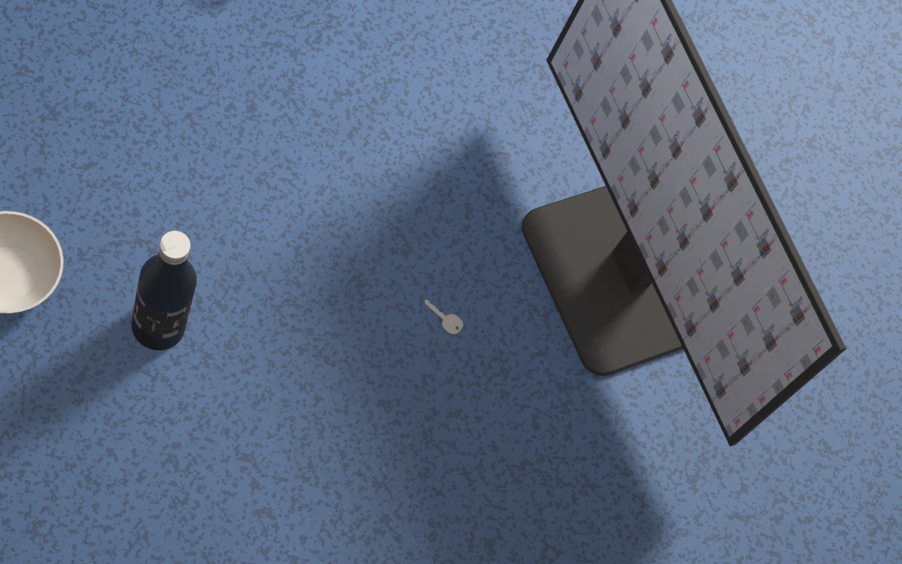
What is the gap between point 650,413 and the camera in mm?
2250

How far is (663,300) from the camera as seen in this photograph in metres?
2.19

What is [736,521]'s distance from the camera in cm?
222.2

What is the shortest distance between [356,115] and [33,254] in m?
0.42

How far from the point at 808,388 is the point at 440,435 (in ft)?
1.50

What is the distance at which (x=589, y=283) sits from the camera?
228.5 centimetres

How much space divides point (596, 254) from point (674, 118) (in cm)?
30.7

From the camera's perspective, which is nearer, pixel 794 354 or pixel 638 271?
pixel 794 354

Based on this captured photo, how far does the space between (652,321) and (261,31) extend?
583 millimetres

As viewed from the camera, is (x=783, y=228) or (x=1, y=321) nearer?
(x=783, y=228)

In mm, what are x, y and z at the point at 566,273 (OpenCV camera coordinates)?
(136, -10, 2283)

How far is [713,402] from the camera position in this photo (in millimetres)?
2154

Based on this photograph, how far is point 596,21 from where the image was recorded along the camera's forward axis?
7.002 ft

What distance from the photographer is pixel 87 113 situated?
224.1 cm

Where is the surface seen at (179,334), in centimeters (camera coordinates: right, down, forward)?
(-29.9, 5.8, 213.2)

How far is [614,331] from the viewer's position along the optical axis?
2268 mm

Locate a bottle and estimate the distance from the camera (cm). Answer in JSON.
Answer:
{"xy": [164, 295], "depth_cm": 201.5}

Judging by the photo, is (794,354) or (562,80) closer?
(794,354)
